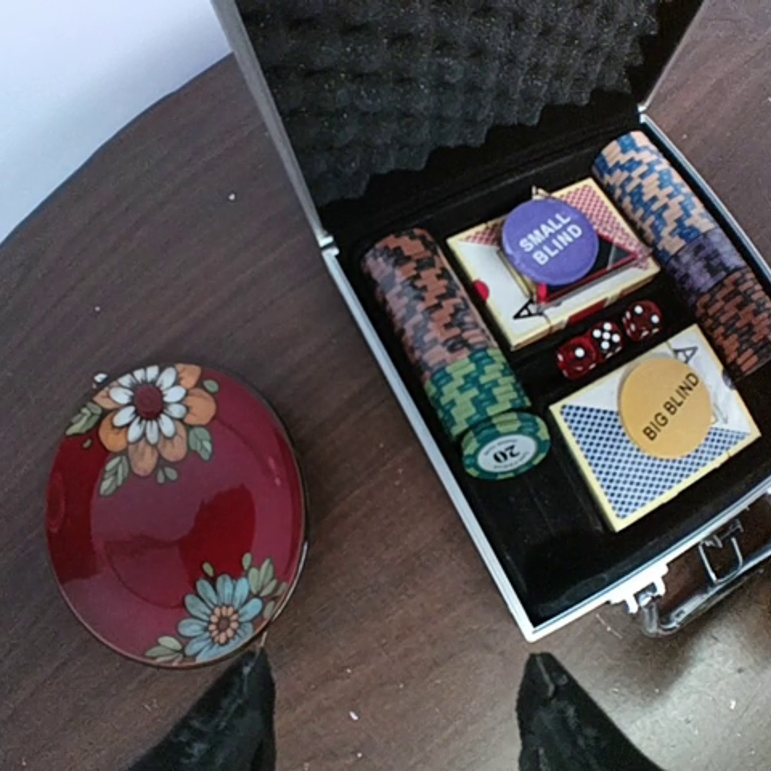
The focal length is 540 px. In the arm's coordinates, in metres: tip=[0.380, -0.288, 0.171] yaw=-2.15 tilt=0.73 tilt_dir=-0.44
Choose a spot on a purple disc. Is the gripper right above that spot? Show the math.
Purple disc: at (548, 240)
Where the gripper would land: (433, 609)
Error right in the image ≈ 0.059 m
Error up in the image ≈ 0.166 m
Image right, in the arm's axes = (cos(yaw), sin(yaw)) = (cos(-2.15), sin(-2.15)) = (-0.547, -0.837)
Image up, in the arm's axes = (-sin(yaw), cos(yaw)) = (0.837, -0.547)
Move = error right * image right + error up * image up = 0.059 * (-0.547, -0.837) + 0.166 * (0.837, -0.547) = (0.107, -0.140) m
Target = tip + move = (0.380, -0.288) + (0.107, -0.140) = (0.487, -0.428) m
Length of the move = sqrt(0.107^2 + (-0.140)^2) = 0.176 m
Lined up (within 0.02 m)? 0.176 >= 0.02, so no
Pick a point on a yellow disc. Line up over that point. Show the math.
Yellow disc: at (662, 397)
Where the gripper would land: (433, 609)
Error right in the image ≈ 0.108 m
Error up in the image ≈ 0.091 m
Image right, in the arm's axes = (cos(yaw), sin(yaw)) = (cos(-2.15), sin(-2.15)) = (-0.547, -0.837)
Image up, in the arm's axes = (-sin(yaw), cos(yaw)) = (0.837, -0.547)
Move = error right * image right + error up * image up = 0.108 * (-0.547, -0.837) + 0.091 * (0.837, -0.547) = (0.017, -0.140) m
Target = tip + move = (0.380, -0.288) + (0.017, -0.140) = (0.397, -0.428) m
Length of the move = sqrt(0.017^2 + (-0.140)^2) = 0.141 m
Lined up before the move (within 0.02 m)? 0.141 >= 0.02, so no
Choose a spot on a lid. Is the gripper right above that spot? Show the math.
Lid: at (395, 103)
Where the gripper would land: (433, 609)
Error right in the image ≈ -0.005 m
Error up in the image ≈ 0.195 m
Image right, in the arm's axes = (cos(yaw), sin(yaw)) = (cos(-2.15), sin(-2.15)) = (-0.547, -0.837)
Image up, in the arm's axes = (-sin(yaw), cos(yaw)) = (0.837, -0.547)
Move = error right * image right + error up * image up = -0.005 * (-0.547, -0.837) + 0.195 * (0.837, -0.547) = (0.166, -0.102) m
Target = tip + move = (0.380, -0.288) + (0.166, -0.102) = (0.546, -0.390) m
Length of the move = sqrt(0.166^2 + (-0.102)^2) = 0.195 m
Lined up (within 0.02 m)? 0.195 >= 0.02, so no
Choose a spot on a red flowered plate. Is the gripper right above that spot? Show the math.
Red flowered plate: at (177, 490)
Where the gripper would land: (433, 609)
Error right in the image ≈ -0.130 m
Error up in the image ≈ 0.055 m
Image right, in the arm's axes = (cos(yaw), sin(yaw)) = (cos(-2.15), sin(-2.15)) = (-0.547, -0.837)
Image up, in the arm's axes = (-sin(yaw), cos(yaw)) = (0.837, -0.547)
Move = error right * image right + error up * image up = -0.130 * (-0.547, -0.837) + 0.055 * (0.837, -0.547) = (0.117, 0.079) m
Target = tip + move = (0.380, -0.288) + (0.117, 0.079) = (0.497, -0.209) m
Length of the move = sqrt(0.117^2 + 0.079^2) = 0.141 m
Lined up (within 0.02 m)? 0.141 >= 0.02, so no
